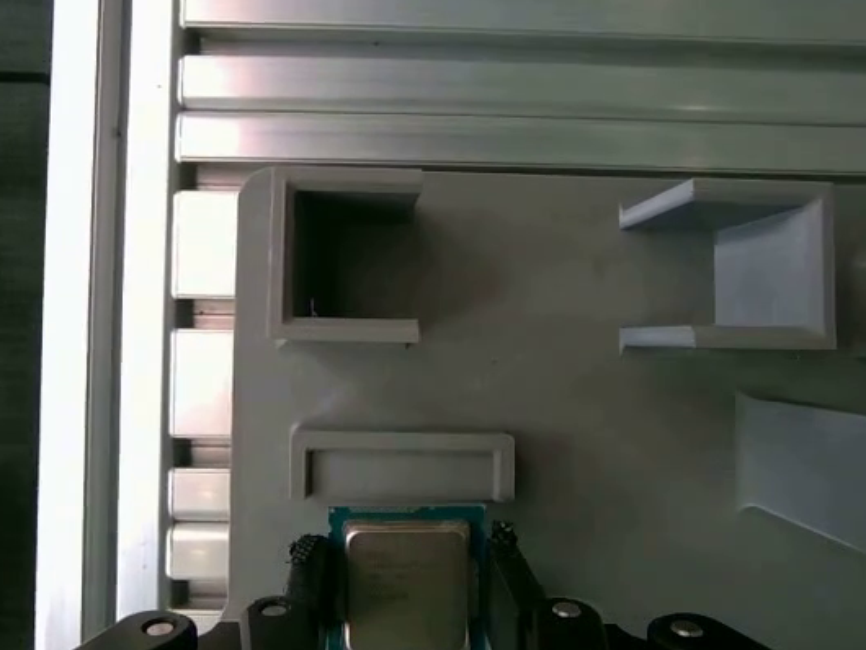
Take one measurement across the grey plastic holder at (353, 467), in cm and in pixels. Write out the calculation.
Physical size ≈ 5.8 cm
Edge pixels: (292, 463), (514, 470)
Apparent size = √((514 − 292)² + (470 − 463)²) = 222 px
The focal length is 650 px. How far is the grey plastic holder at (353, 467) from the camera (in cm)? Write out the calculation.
Depth = focal length × physical size ÷ apparent size = 650 × 5.8 ÷ 222 = 17.0 cm
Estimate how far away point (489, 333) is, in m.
0.18
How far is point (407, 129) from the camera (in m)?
0.19
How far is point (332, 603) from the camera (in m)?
0.14
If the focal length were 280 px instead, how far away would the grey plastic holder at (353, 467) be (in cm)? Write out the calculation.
Depth = focal length × physical size ÷ apparent size = 280 × 5.8 ÷ 222 = 7.3 cm
